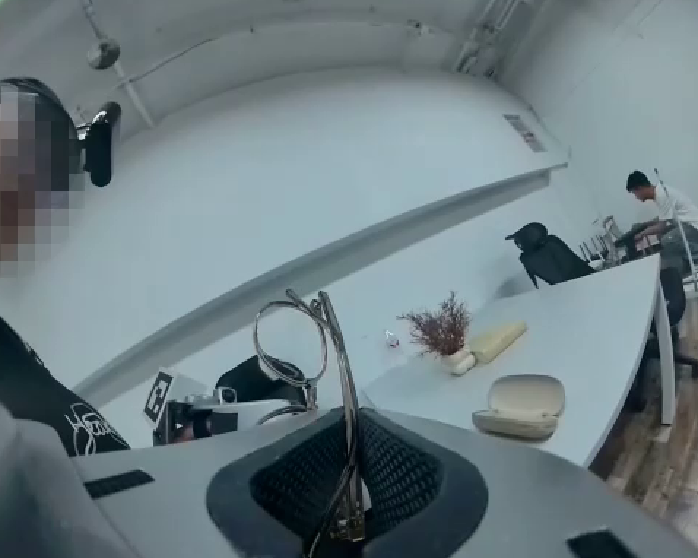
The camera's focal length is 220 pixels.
- For this image, determine the depth of the point at (460, 167). (in m) Round it. Reply in plain English.
- The depth is 1.5 meters.
- How much distance separates the camera from the point at (446, 265), in m? Round it. Reply in plain English.
- Its depth is about 1.4 meters.
- Estimate how far from the lens the point at (234, 119) is. (in m) Round it. Reply in plain English.
- Depth: 1.3 meters.
